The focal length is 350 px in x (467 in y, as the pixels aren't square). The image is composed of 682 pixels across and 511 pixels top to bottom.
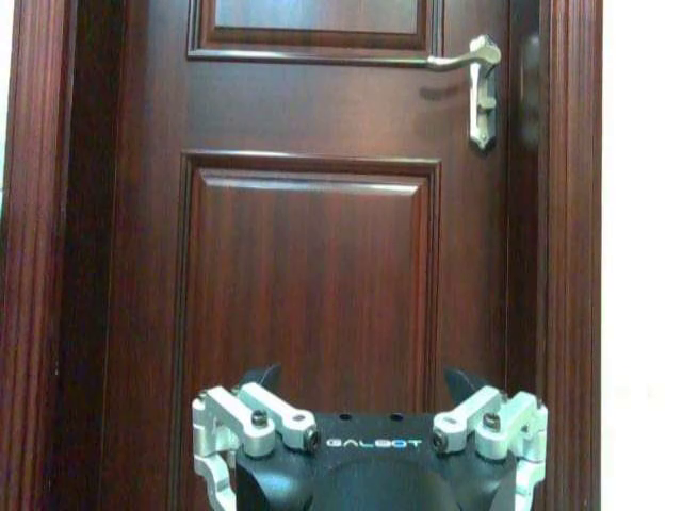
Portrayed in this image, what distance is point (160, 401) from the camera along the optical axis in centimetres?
59.1

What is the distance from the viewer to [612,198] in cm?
48.7

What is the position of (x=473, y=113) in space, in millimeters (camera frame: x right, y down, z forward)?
(215, -188, 586)

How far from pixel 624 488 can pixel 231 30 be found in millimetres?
809

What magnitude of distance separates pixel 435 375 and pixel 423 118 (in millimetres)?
330

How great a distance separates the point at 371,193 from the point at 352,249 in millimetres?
80

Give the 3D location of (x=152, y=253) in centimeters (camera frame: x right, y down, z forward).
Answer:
(-33.9, -0.8, 59.8)

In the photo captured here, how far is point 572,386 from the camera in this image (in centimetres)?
45.8

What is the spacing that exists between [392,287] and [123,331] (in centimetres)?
46.9

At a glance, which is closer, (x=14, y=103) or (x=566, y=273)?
(x=566, y=273)

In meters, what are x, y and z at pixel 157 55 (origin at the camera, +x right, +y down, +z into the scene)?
(-0.339, -0.273, 0.609)

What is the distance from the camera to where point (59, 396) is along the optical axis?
0.503 m

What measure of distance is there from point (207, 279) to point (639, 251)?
66.5 cm

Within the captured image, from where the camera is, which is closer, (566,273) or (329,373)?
(566,273)

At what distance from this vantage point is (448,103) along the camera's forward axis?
59.6 centimetres

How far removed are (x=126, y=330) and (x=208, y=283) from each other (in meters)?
0.154

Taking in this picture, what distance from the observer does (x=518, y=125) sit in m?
0.557

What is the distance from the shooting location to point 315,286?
59.3cm

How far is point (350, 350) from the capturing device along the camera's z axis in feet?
1.931

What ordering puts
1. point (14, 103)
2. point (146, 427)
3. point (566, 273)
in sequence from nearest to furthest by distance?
point (566, 273), point (14, 103), point (146, 427)

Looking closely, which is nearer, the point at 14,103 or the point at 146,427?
the point at 14,103

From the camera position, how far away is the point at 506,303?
0.569 metres

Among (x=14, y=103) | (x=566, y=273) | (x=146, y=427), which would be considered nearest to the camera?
(x=566, y=273)
